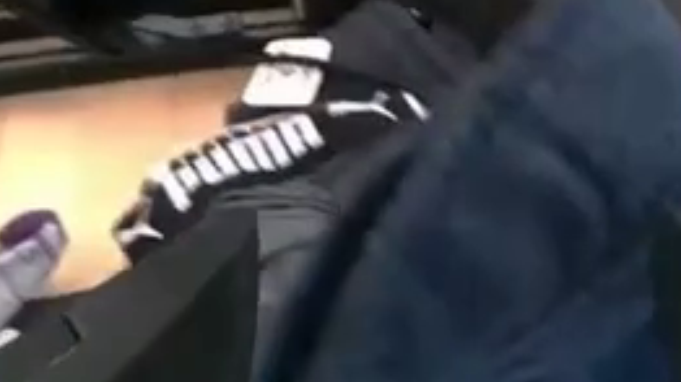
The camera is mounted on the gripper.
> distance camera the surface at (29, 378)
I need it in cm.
It's 6.7 centimeters away.
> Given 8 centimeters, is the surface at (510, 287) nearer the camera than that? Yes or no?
no
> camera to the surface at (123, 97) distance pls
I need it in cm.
Roughly 50.0 centimeters from the viewpoint.
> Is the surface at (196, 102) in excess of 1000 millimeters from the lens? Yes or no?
no
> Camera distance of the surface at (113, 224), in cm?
It's 43.3 centimeters away.
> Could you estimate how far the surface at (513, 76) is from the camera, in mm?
Around 121 millimeters.
